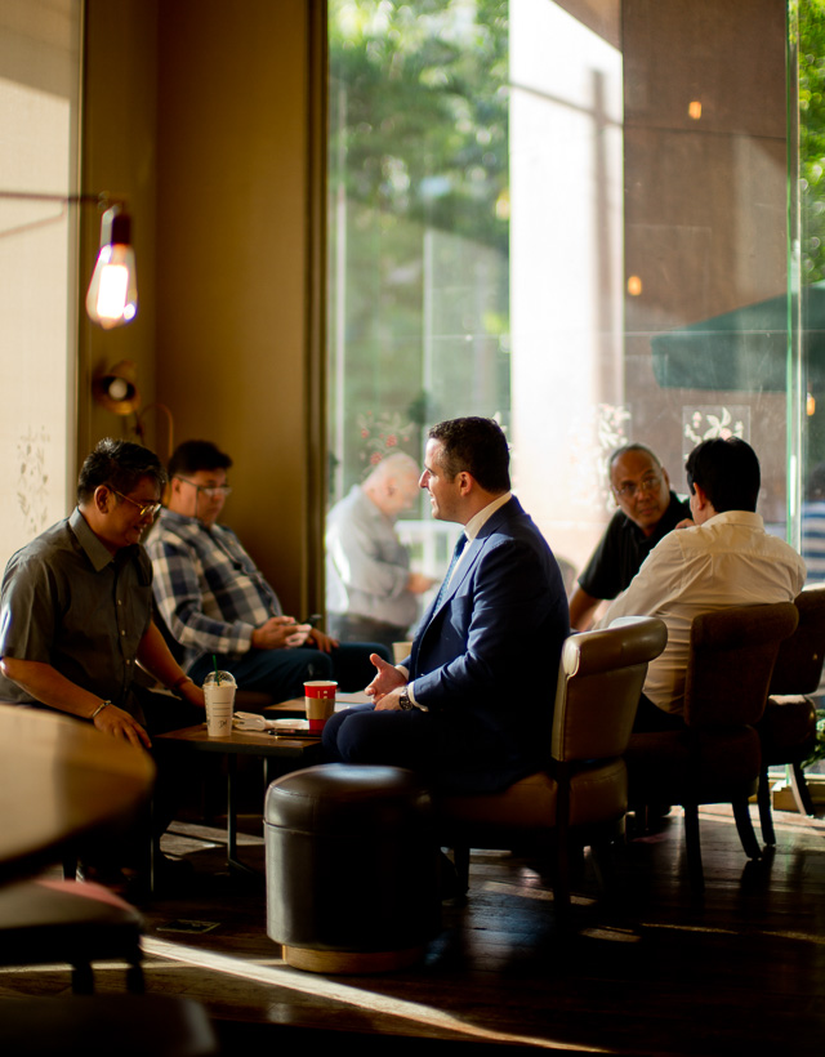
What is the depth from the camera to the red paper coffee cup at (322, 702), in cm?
334.4
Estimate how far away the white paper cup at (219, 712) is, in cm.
328.9
